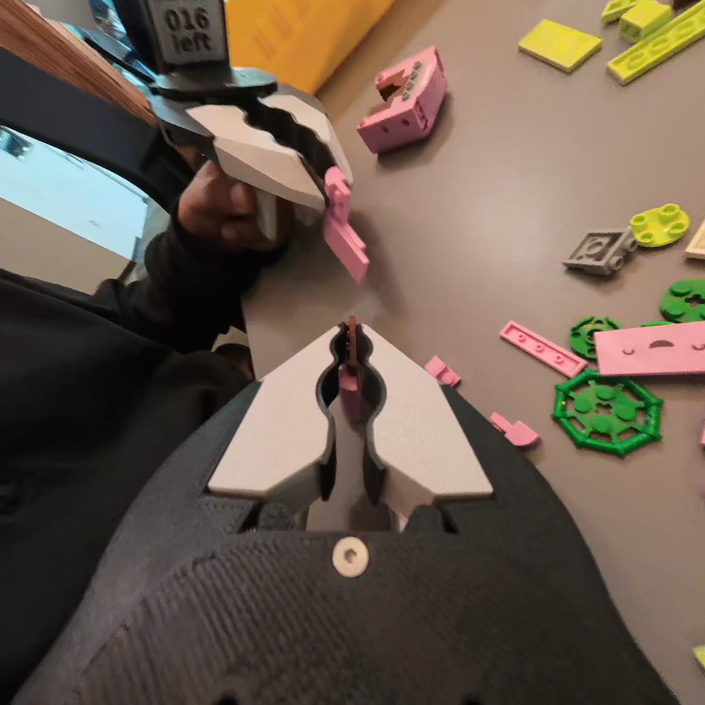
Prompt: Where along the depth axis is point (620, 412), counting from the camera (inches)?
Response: Approx. 3.8 inches.

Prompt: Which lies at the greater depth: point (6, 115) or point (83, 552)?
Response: Point (6, 115).

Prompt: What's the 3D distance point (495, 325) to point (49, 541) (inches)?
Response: Approx. 9.2 inches.

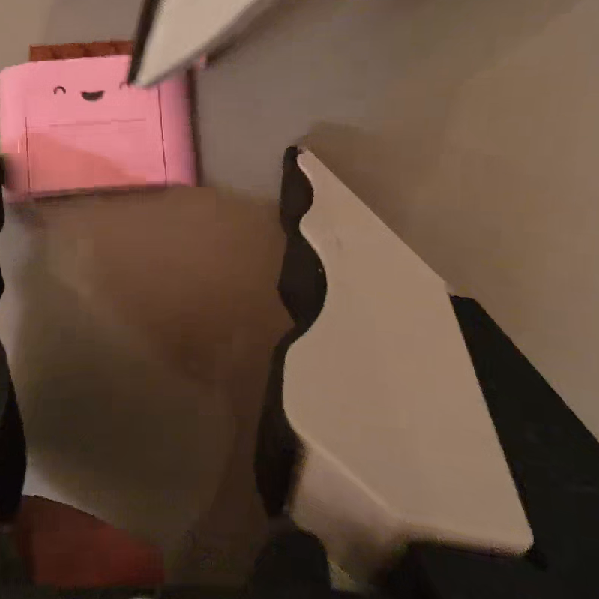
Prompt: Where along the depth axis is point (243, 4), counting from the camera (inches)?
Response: Approx. 4.1 inches.

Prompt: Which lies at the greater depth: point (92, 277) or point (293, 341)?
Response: Point (92, 277).

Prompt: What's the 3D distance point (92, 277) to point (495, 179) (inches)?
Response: Approx. 4.1 inches.

